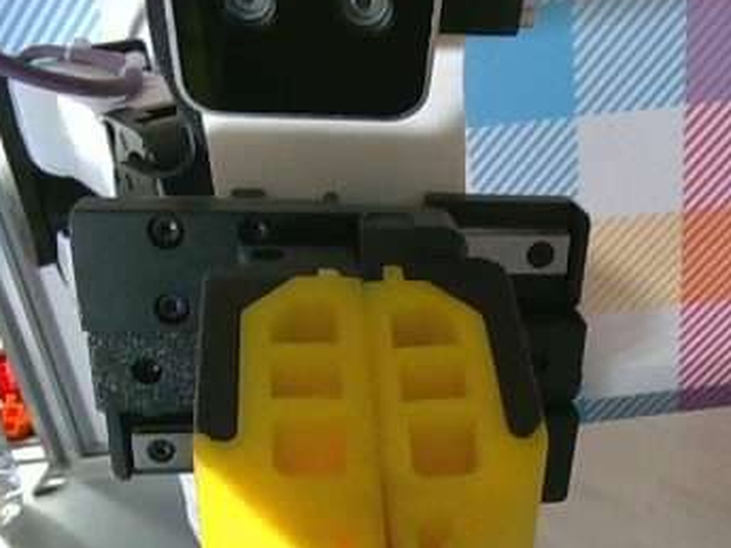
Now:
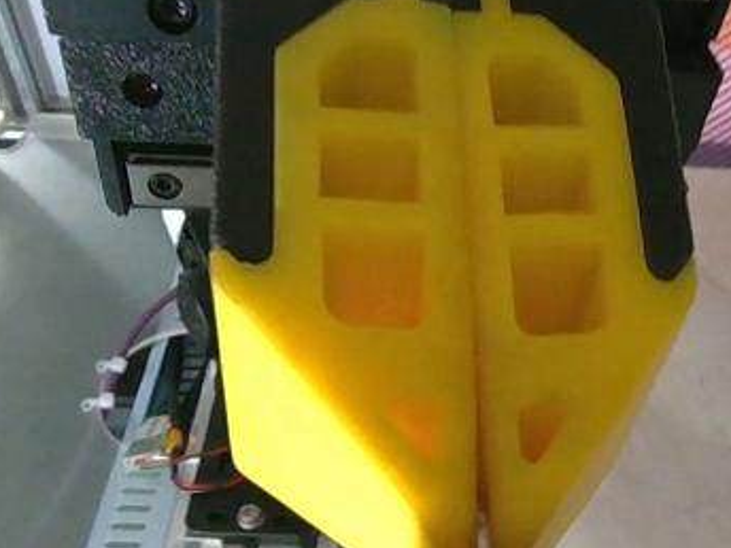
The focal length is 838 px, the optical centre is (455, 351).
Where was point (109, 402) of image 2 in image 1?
out of view
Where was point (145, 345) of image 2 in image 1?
out of view
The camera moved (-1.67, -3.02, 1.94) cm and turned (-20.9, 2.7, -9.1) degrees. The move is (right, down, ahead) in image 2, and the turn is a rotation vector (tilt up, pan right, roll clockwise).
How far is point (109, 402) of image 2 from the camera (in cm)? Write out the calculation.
Match in image 1: out of view, so can't triangulate
Estimated depth: about 48.9 cm
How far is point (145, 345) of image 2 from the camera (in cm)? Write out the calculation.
Match in image 1: out of view, so can't triangulate
Estimated depth: about 52.4 cm
